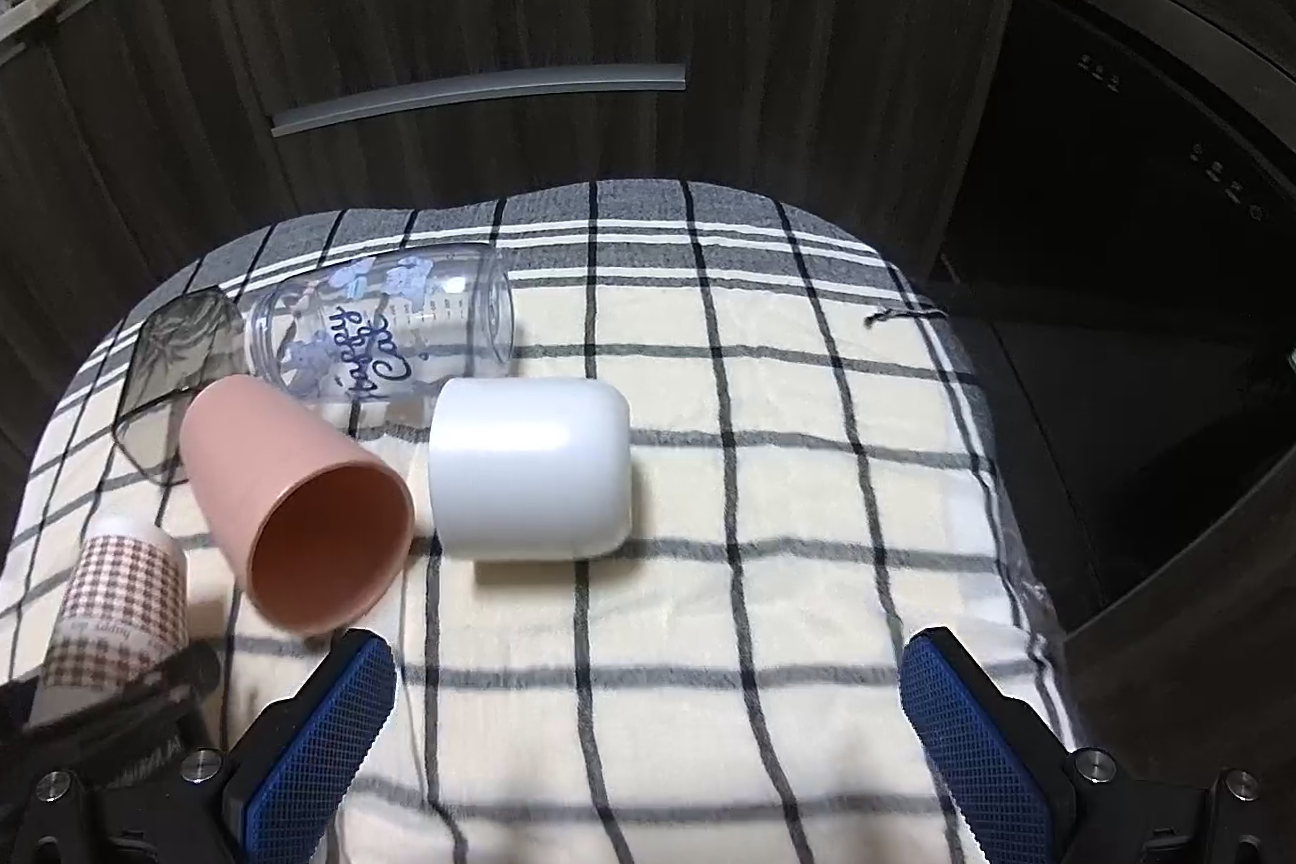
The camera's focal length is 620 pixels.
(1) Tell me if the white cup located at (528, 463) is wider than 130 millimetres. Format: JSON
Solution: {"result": false}
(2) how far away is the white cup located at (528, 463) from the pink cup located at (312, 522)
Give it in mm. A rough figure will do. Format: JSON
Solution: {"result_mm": 109}
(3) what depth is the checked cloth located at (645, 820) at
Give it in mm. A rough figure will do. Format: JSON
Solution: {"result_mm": 181}
